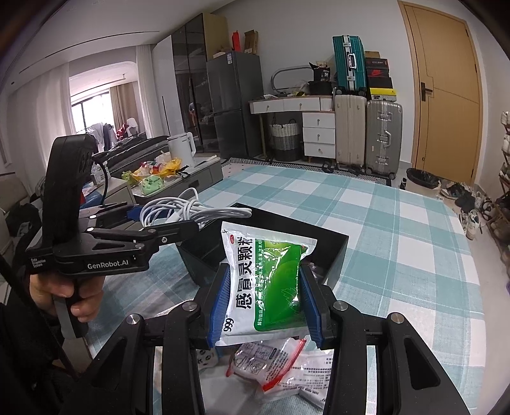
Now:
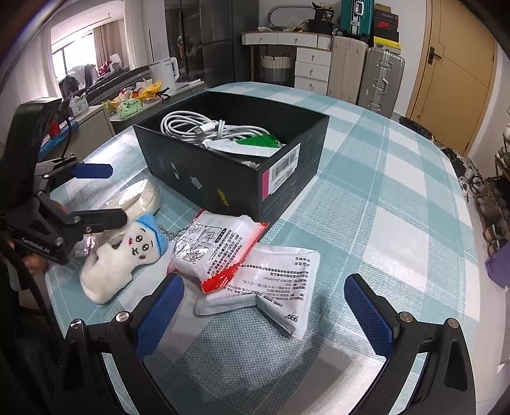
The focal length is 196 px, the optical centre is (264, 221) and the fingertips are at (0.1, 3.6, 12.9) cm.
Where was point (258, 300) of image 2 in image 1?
[301, 391]
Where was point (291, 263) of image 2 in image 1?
[323, 363]
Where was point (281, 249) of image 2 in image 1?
[315, 353]
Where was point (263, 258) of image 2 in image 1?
[302, 361]
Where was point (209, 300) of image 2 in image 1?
[265, 394]
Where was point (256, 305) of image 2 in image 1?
[298, 393]
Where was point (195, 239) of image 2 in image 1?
[251, 355]
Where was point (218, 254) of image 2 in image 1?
[272, 367]
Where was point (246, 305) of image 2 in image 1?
[291, 394]
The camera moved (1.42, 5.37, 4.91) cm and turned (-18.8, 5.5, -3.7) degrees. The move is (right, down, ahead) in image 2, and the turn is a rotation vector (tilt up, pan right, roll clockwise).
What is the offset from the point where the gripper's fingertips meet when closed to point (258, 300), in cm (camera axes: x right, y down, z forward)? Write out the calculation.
Match in image 1: (301, 391)
Lens distortion: too large to triangulate
Depth ≈ 11.7 cm
Right of the camera ≈ -0.4 cm
Down from the camera ≈ 5.0 cm
From the fingertips = (right, down, depth) − fingertips = (-0.4, 5.0, 11.7) − (0.1, 3.6, 12.9) = (-0.5, 1.4, -1.2) cm
Between the fingers? maybe
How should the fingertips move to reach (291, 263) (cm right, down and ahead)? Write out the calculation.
Match in image 1: (323, 363)
Lens distortion: too large to triangulate
Depth ≈ 13.7 cm
Right of the camera = (x − centre x) × depth ÷ focal length = (291 − 264) × 13.7 ÷ 196 = 1.9 cm
Down from the camera = (y − centre y) × depth ÷ focal length = (263 − 221) × 13.7 ÷ 196 = 2.9 cm
From the fingertips = (right, down, depth) − fingertips = (1.9, 2.9, 13.7) − (0.1, 3.6, 12.9) = (1.8, -0.7, 0.8) cm
Between the fingers? maybe
